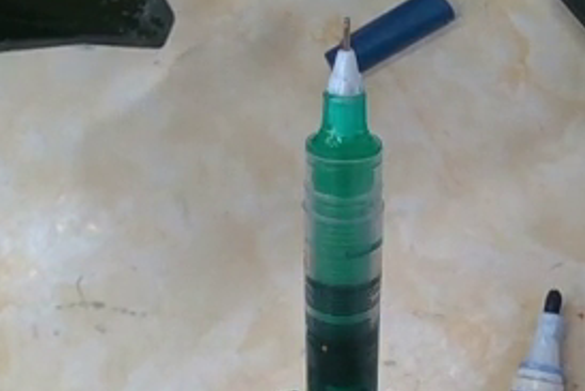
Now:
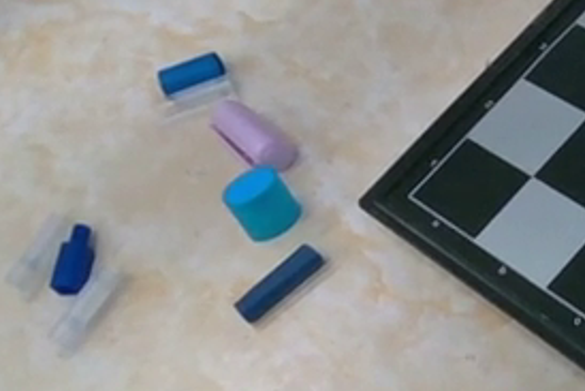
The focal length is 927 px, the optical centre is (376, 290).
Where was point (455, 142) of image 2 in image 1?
out of view
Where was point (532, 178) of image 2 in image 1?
out of view
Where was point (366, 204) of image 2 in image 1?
out of view
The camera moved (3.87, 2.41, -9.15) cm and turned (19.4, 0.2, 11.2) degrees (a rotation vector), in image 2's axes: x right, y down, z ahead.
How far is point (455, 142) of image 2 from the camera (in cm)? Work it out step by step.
Match in image 1: out of view, so can't triangulate
Depth by eye ≈ 38.5 cm
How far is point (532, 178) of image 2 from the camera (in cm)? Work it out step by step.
Match in image 1: out of view, so can't triangulate
Depth by eye ≈ 36.7 cm
